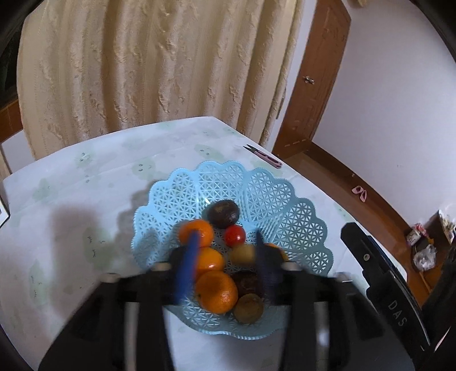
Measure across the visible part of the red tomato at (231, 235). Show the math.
True size ≈ 2.7 cm
Edge pixels: (223, 239), (245, 231)
Size in pixels = √((245 − 223)² + (239 − 231)²) = 23 px
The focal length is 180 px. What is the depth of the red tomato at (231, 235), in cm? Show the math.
Depth = focal length × true size / size in pixels = 180 × 2.7 / 23 = 21.1 cm
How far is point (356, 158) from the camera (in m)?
1.795
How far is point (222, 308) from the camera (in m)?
0.119
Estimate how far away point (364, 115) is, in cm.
151.6
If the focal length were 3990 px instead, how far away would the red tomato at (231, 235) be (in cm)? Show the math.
Depth = focal length × true size / size in pixels = 3990 × 2.7 / 23 = 468.4 cm
